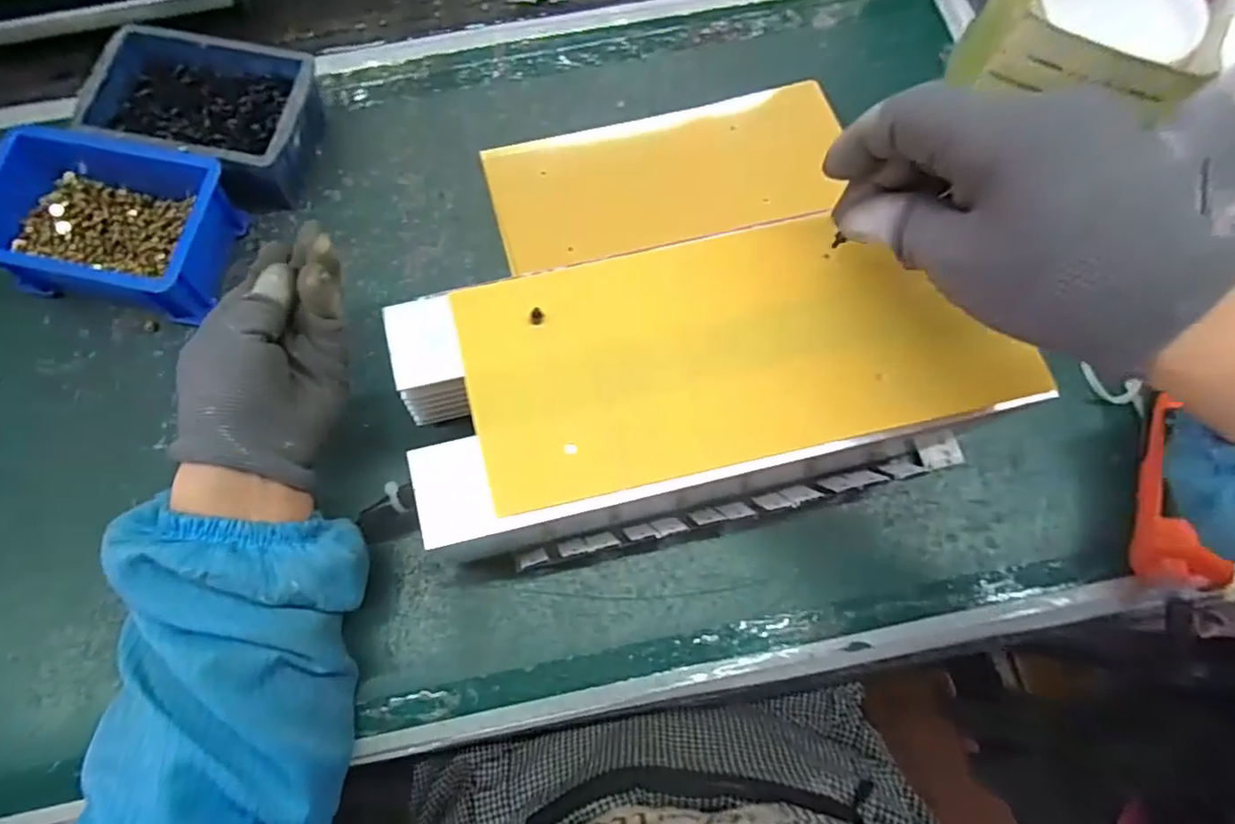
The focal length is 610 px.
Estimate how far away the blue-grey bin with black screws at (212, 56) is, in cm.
43.0
